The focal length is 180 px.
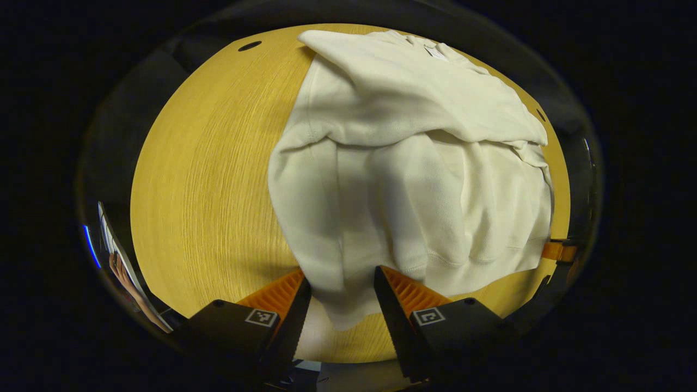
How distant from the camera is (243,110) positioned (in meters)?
0.149

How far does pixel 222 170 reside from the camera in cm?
14.8

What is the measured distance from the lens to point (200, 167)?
14.7 cm

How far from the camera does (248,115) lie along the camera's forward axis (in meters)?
0.149

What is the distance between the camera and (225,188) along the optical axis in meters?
0.147

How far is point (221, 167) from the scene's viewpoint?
0.484 feet

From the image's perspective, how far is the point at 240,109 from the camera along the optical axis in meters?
0.149

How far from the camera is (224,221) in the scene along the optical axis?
0.480ft
